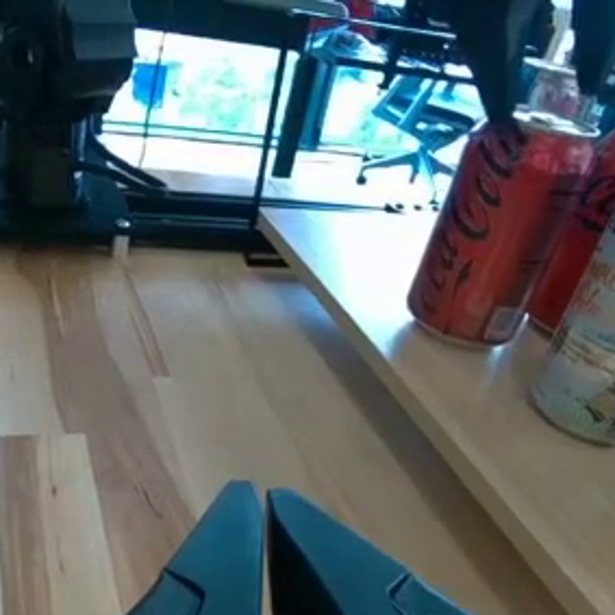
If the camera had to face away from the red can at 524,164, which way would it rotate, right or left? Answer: left
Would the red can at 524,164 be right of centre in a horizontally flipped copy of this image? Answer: no
